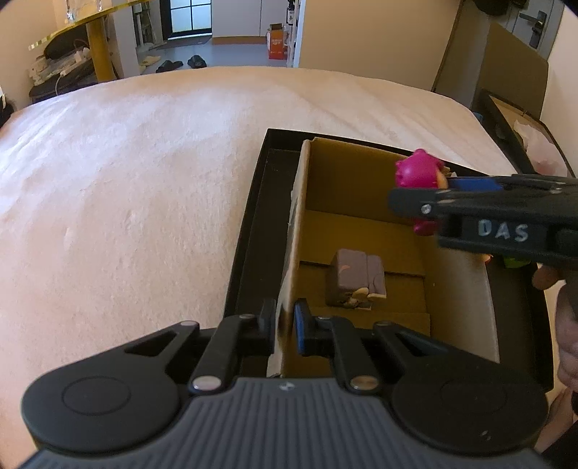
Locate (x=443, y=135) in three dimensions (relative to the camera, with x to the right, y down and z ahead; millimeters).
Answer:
(336, -225, 471)

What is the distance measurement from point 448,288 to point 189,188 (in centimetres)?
30.8

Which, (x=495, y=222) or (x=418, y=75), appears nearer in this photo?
(x=495, y=222)

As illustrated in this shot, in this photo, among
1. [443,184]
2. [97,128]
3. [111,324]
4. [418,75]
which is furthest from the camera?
[418,75]

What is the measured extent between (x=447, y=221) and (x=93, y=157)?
49.3 cm

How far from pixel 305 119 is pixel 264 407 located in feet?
1.516

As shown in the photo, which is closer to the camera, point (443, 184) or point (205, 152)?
point (443, 184)

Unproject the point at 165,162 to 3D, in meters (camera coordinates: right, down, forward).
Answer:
(-0.172, -0.112, 0.347)

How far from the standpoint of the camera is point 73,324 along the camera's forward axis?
0.207 m

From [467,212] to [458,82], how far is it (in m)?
1.681

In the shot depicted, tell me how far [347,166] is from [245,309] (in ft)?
0.523

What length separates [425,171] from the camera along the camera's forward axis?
16.7cm

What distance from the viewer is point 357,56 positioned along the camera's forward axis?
128.1 centimetres

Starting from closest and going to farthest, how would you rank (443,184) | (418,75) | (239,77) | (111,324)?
(443,184), (111,324), (239,77), (418,75)

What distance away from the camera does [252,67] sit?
583mm

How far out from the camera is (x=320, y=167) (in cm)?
24.2

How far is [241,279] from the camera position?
250mm

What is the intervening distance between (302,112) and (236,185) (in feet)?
0.755

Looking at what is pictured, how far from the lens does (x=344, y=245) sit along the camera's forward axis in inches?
10.75

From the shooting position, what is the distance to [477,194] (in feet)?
0.331

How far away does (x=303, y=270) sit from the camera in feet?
0.838

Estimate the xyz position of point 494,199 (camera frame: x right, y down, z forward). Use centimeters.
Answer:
(9.5, -1.9, 9.5)

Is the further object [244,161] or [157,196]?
[244,161]
